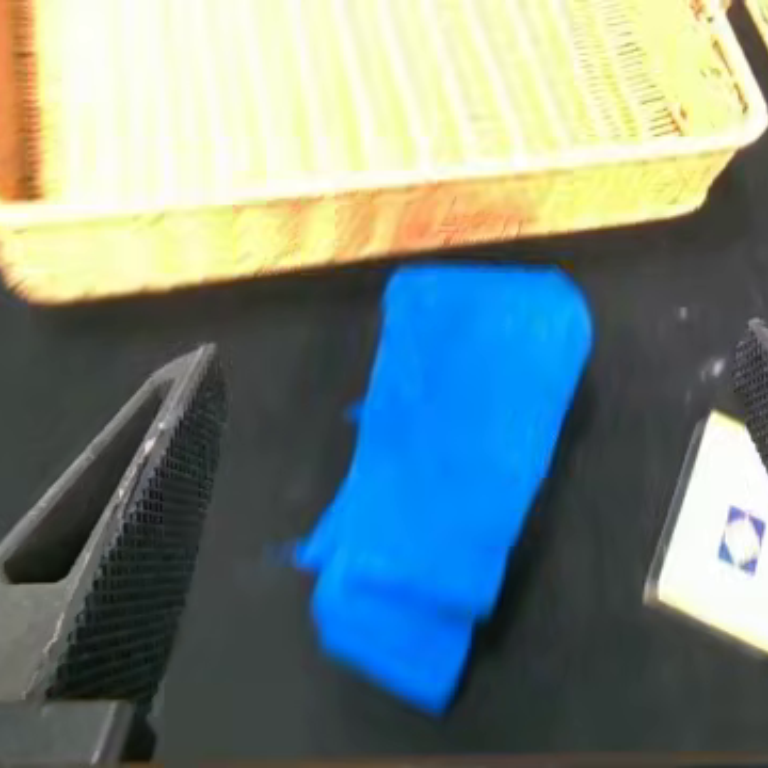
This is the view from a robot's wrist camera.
The segment joining the towel at (449, 481) and the card box at (734, 560) has a length of 14.0 cm.
In the real world, the longest dimension of the towel is about 18.4 cm.
Edge to edge, the towel spans 7.8 cm.
